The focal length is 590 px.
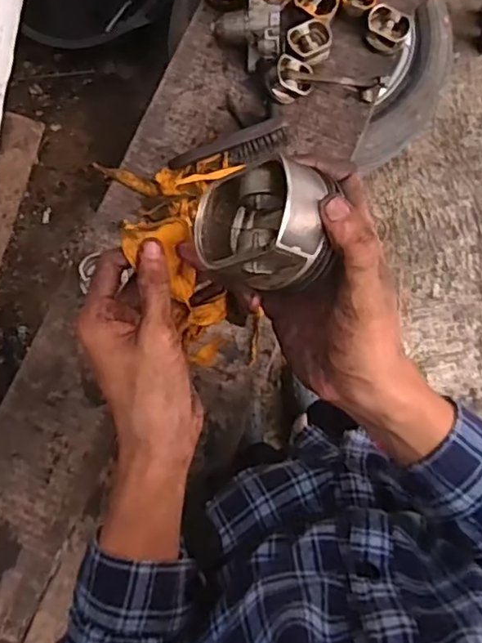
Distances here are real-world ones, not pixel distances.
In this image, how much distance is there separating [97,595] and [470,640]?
0.198 meters

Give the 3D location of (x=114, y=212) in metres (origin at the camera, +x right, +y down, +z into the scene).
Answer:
(-0.197, -0.176, 0.891)

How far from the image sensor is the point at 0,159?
4.120 feet

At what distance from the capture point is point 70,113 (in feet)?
4.521

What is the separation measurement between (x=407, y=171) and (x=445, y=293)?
12.62 inches

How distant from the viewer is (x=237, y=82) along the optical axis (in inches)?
36.26

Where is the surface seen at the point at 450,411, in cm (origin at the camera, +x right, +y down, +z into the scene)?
(11.6, 4.5, 35.4)

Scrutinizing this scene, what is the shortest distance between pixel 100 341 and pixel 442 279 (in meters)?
1.252

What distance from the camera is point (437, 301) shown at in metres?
1.454

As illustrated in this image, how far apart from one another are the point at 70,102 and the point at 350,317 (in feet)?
4.266

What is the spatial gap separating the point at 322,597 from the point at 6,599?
665mm

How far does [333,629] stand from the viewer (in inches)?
13.04

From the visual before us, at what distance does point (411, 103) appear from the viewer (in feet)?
3.707

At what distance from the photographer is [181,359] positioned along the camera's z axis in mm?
352

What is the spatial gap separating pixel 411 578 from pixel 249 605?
0.094 m

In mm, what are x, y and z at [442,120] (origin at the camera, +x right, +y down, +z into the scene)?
(517, -532, 1492)

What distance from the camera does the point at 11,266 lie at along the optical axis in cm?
132.9

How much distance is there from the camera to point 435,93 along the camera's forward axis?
3.699ft
